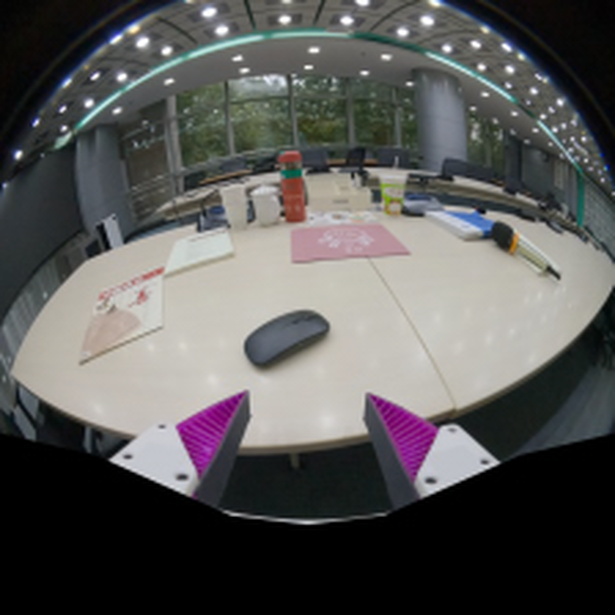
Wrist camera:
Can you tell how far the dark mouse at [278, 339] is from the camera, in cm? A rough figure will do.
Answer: 28 centimeters, roughly.
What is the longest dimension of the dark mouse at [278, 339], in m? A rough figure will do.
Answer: 0.10 meters, roughly.
